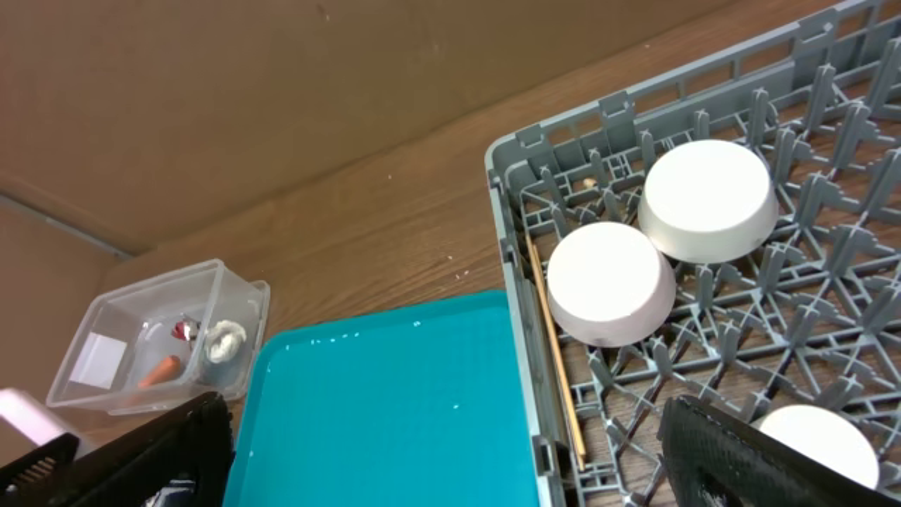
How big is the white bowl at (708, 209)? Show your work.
Physical size ≈ 11.2 cm
Opposite edges: (689, 142), (721, 261)
Size in pixels = √((721 − 689)² + (261 − 142)²) = 123 px
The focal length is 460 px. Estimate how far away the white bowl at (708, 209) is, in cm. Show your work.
Depth = focal length × physical size ÷ size in pixels = 460 × 11.2 ÷ 123 = 41.9 cm
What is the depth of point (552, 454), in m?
0.372
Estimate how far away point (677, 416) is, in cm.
8.9
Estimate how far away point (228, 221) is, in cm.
89.7
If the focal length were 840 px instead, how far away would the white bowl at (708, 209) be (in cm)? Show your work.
Depth = focal length × physical size ÷ size in pixels = 840 × 11.2 ÷ 123 = 76.5 cm
